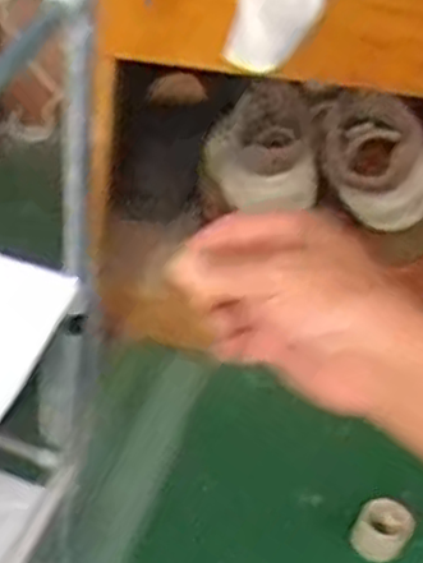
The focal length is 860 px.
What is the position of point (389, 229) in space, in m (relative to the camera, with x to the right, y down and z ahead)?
(0.173, -0.048, 0.896)

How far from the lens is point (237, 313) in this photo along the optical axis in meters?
0.444

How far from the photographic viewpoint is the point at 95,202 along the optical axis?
834mm

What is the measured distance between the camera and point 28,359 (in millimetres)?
492

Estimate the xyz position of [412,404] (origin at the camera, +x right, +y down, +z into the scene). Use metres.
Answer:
(0.093, 0.059, 0.415)

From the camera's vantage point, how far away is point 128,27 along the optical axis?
778 millimetres

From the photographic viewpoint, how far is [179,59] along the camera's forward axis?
0.780 meters

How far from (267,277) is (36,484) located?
0.269 m

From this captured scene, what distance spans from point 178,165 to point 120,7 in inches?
9.27

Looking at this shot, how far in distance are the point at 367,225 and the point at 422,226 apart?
0.052 m

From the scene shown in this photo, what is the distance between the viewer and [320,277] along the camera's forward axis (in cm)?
42.2

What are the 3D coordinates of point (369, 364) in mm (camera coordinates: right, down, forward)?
(73, 40, 414)

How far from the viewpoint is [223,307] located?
0.446 metres

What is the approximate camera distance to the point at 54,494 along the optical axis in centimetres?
59.9

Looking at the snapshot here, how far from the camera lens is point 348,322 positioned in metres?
0.411
